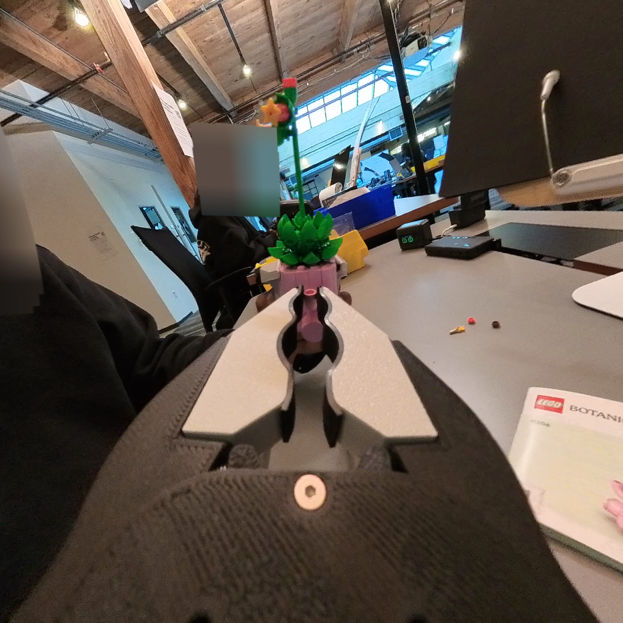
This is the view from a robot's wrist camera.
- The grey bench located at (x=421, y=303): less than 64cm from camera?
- yes
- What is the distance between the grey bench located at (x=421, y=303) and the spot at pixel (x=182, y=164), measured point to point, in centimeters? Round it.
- approx. 202cm
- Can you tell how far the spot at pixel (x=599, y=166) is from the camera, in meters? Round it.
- approx. 0.18m
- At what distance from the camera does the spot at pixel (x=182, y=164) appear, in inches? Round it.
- approx. 71in
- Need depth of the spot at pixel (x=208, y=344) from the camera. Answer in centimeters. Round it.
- approx. 39cm
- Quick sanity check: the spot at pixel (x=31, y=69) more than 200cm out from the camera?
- yes
